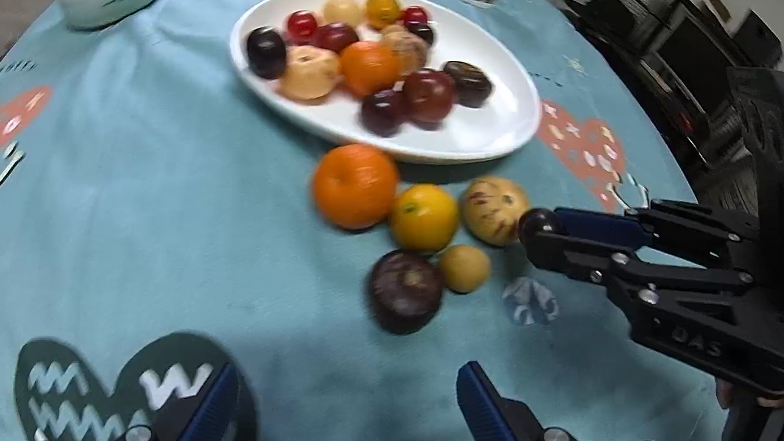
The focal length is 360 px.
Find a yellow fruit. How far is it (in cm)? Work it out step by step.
Location: (425, 212)
Endpoints: (424, 184), (424, 251)
Apparent span = 251 − 184 = 67 px
Physical span ≈ 3.5 cm
Depth = focal length × physical span ÷ apparent span = 360 × 3.5 ÷ 67 = 18.8 cm
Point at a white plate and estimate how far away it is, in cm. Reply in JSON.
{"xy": [473, 134], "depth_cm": 24.3}
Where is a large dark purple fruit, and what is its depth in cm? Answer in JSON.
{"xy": [264, 43], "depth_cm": 17.5}
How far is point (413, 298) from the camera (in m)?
0.169
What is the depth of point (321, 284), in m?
0.183
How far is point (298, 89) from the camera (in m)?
0.210
